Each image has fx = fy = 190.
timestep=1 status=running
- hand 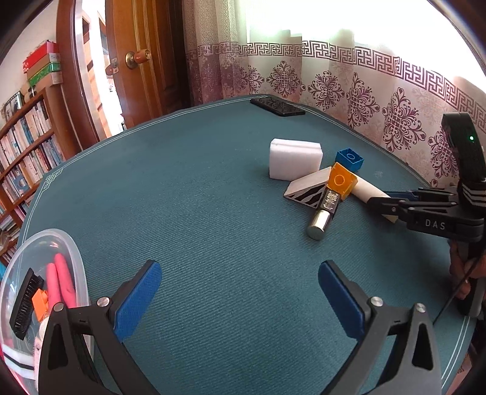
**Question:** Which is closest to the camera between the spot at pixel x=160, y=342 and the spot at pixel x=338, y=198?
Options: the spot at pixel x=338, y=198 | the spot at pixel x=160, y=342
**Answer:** the spot at pixel x=160, y=342

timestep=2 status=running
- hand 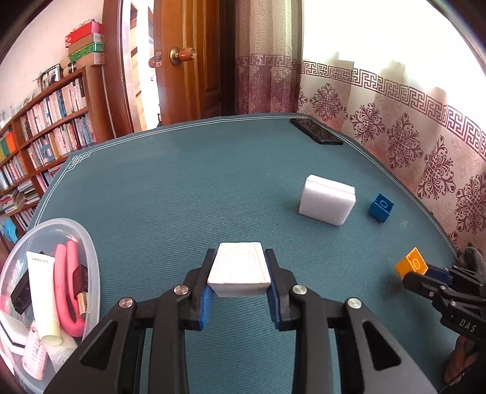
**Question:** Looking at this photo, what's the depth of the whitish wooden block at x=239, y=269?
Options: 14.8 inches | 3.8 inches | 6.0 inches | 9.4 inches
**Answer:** 3.8 inches

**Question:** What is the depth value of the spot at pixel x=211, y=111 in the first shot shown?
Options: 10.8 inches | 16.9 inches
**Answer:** 16.9 inches

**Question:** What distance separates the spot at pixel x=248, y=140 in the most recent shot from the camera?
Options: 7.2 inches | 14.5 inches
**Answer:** 14.5 inches

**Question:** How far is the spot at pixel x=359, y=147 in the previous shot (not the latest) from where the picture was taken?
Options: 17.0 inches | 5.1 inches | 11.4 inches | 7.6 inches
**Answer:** 11.4 inches

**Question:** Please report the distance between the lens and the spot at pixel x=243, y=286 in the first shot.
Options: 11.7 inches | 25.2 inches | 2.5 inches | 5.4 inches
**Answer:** 5.4 inches

